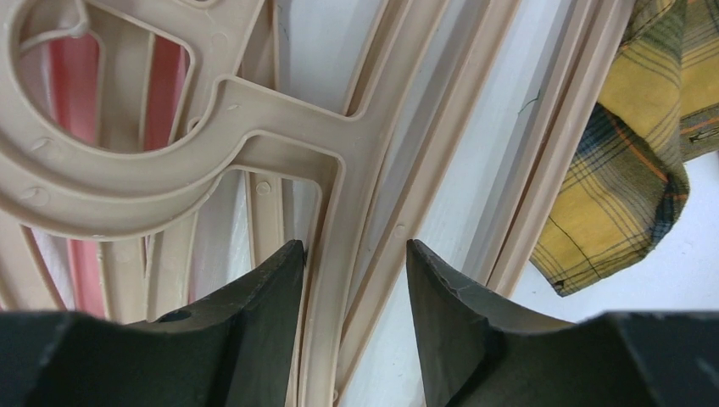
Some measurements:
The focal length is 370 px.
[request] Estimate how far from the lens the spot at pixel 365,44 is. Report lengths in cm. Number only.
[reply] 15.6
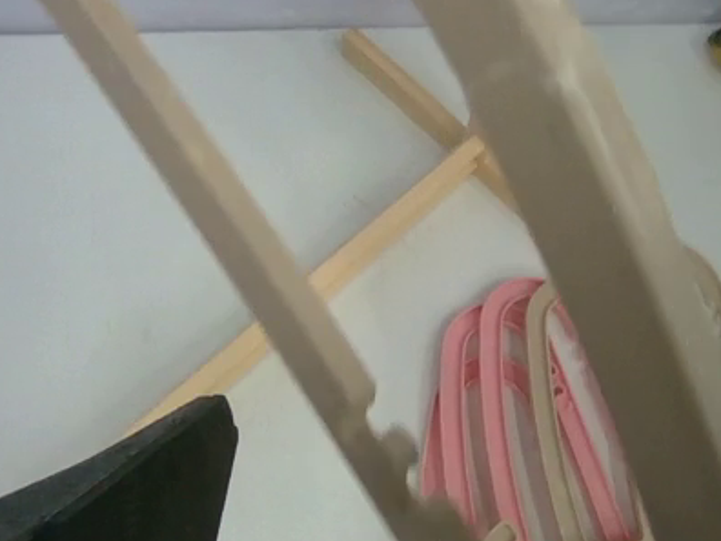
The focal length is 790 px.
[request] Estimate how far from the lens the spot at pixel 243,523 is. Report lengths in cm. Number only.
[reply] 48.4
